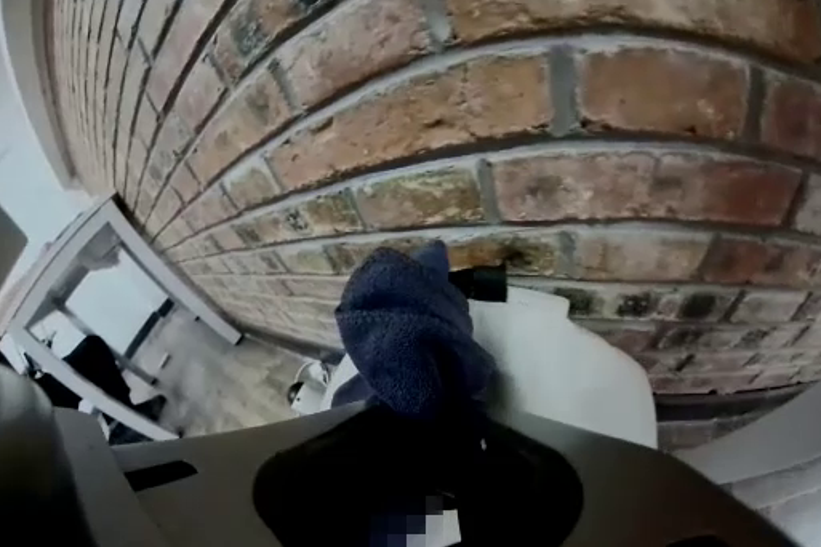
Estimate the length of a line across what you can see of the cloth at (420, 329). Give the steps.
Actual size ≈ 5.9 cm
Edge pixels: (339, 328), (470, 331)
Size in the image = sqrt((470 - 339)^2 + (331 - 328)^2) = 131 px
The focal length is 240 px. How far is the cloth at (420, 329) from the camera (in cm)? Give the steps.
Depth = focal length * actual size / size in the image = 240 * 5.9 / 131 = 10.8 cm
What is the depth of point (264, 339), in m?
0.807
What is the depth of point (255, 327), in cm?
77.7
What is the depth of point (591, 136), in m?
0.106
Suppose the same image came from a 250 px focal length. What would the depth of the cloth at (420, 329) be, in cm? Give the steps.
Depth = focal length * actual size / size in the image = 250 * 5.9 / 131 = 11.3 cm
